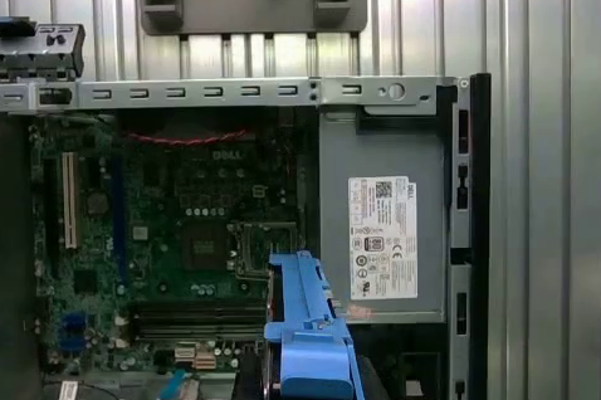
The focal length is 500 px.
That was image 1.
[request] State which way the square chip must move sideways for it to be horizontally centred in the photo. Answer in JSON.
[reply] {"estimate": "right"}
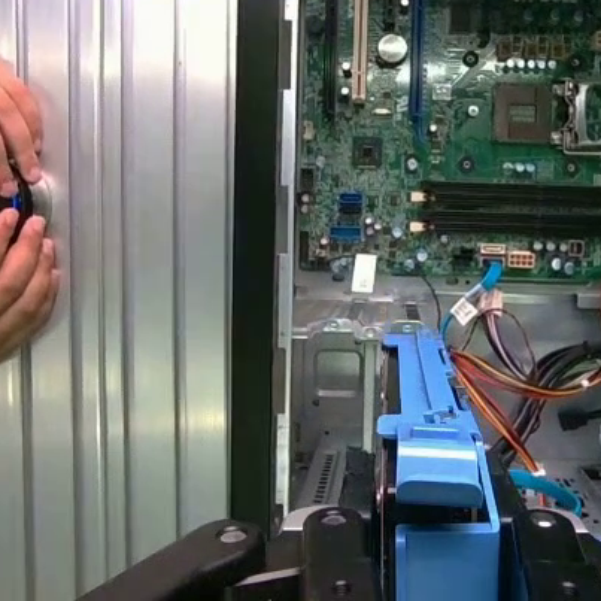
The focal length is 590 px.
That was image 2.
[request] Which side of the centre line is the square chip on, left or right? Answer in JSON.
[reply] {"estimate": "right"}
